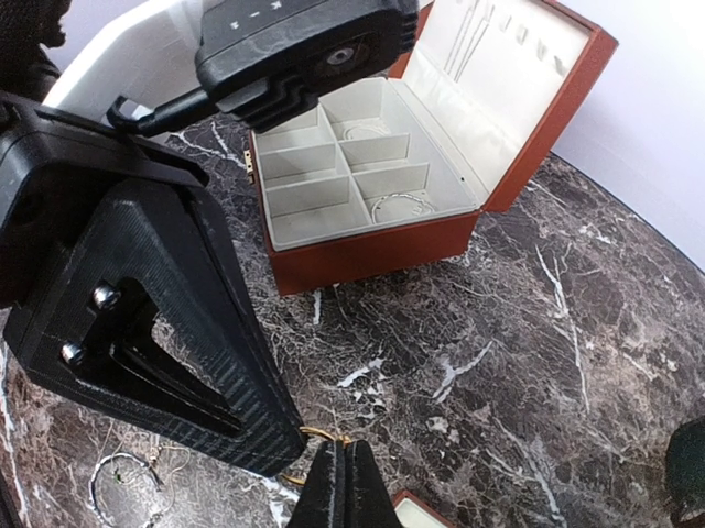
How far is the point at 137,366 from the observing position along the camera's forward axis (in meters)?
0.096

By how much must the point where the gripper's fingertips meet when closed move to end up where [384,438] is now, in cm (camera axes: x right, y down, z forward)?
(3.0, 7.1, 15.5)

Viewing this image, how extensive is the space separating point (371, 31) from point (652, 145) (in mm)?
465

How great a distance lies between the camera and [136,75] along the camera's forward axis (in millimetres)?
76

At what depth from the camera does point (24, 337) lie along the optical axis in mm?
74

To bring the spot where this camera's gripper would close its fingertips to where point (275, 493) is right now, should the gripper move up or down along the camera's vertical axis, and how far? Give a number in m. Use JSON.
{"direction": "down", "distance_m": 0.105}

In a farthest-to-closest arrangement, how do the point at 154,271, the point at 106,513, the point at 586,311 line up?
the point at 586,311 > the point at 106,513 > the point at 154,271

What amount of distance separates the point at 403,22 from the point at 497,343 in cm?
27.0

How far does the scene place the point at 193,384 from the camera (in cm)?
10.4

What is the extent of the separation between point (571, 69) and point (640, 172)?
0.291 m

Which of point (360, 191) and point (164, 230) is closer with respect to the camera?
point (164, 230)

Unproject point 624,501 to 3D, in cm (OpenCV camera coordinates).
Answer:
(22.7, 19.0, 20.3)

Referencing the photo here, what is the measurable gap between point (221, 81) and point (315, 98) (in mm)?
33

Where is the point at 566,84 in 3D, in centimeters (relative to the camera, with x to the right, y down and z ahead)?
(14.9, -12.0, 20.1)

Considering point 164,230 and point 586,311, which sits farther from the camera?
point 586,311

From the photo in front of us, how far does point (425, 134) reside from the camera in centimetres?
35.4

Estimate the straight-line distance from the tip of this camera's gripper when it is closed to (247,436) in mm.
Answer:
27

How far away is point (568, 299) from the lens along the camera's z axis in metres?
0.311

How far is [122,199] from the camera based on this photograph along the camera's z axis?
2.71 inches

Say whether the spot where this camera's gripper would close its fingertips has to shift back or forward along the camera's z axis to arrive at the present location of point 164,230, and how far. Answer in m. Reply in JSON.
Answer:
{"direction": "back", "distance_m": 0.018}

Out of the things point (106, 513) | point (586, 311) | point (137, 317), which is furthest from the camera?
point (586, 311)

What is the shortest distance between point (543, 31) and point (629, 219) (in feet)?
0.930

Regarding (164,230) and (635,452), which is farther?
(635,452)

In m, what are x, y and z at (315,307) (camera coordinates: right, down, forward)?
(-0.022, 0.035, 0.309)

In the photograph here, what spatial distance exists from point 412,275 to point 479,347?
0.085 meters

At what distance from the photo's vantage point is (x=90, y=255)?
7.1cm

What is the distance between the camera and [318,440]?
0.812ft
